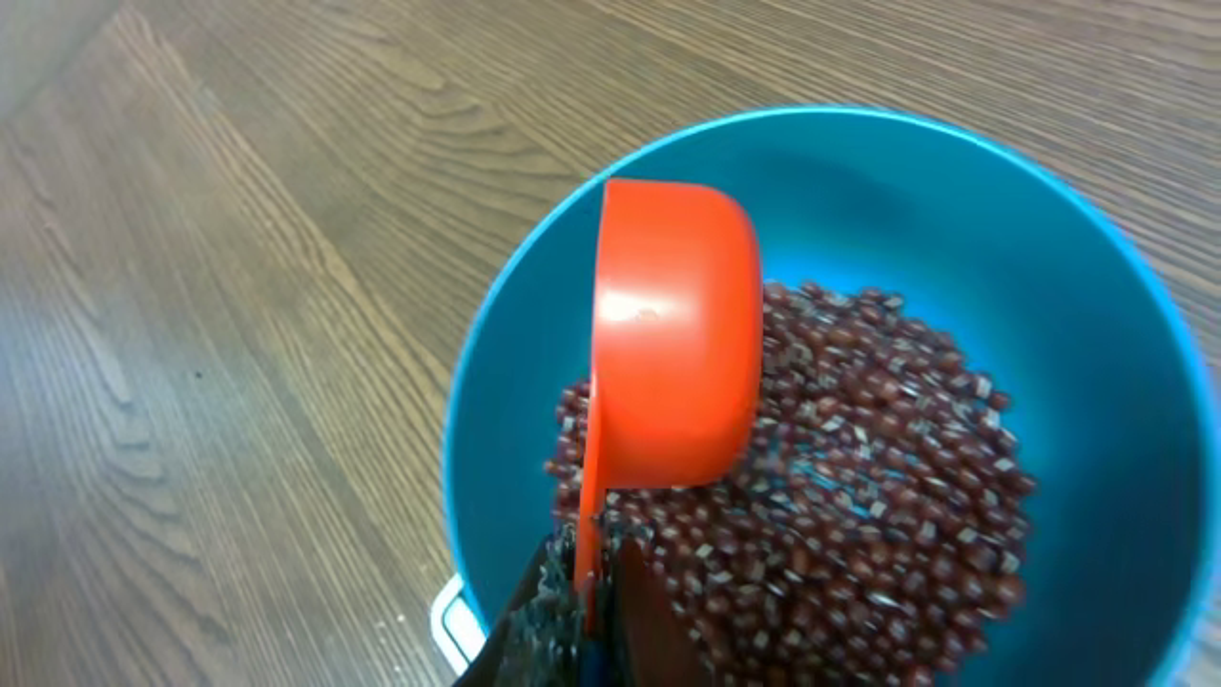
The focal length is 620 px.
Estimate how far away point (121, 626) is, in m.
0.325
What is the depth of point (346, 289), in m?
0.355
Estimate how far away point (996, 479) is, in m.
0.164
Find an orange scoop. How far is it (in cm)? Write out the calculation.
Location: (668, 344)
Endpoints: (591, 384), (757, 396)
Size in the image = √((757 − 591)² + (396 − 384)²) = 166 px
Real size ≈ 2.9 cm
Depth = focal length × real size / size in the image = 620 × 2.9 / 166 = 10.8 cm
